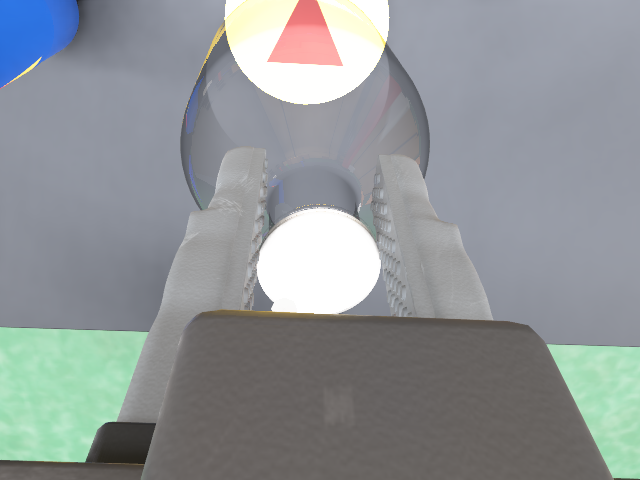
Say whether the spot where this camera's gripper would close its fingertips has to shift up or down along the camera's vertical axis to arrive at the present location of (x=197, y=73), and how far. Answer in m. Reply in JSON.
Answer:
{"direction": "up", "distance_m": 0.093}

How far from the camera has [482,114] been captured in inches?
16.27

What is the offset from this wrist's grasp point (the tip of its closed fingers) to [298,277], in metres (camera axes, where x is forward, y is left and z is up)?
(-0.014, 0.006, -0.027)

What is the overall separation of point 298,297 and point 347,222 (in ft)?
0.083

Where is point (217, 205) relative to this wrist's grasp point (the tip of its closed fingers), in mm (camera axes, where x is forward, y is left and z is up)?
(-36, 23, -10)

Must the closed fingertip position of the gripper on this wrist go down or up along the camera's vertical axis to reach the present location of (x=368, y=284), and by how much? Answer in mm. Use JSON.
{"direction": "down", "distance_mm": 29}

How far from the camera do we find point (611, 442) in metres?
1.770

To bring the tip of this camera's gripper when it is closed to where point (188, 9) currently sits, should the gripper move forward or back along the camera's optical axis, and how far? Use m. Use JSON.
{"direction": "forward", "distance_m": 0.207}

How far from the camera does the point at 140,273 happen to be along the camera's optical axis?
0.471 meters

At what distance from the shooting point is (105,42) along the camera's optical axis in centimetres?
38.3

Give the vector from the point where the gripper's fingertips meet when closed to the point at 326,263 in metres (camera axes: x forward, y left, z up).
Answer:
(-0.016, -0.002, -0.023)

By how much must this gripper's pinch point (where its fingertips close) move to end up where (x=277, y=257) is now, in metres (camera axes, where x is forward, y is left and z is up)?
(-0.018, 0.011, -0.022)

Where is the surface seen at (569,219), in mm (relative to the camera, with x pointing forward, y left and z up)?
(456, -191, 16)

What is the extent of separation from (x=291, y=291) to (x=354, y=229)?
24 mm

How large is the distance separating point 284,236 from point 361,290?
2.6cm

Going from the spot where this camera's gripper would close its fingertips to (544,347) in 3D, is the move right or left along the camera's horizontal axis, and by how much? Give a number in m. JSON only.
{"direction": "right", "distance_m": 0.019}

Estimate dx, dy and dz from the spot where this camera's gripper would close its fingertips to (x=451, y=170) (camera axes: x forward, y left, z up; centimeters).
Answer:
(26.6, -9.6, 3.3)

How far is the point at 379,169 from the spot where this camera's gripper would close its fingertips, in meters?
0.018

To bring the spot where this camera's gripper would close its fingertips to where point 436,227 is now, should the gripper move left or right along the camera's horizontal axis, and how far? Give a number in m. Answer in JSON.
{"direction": "right", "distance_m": 0.025}

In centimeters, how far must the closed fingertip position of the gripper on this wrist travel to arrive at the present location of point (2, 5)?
21.2
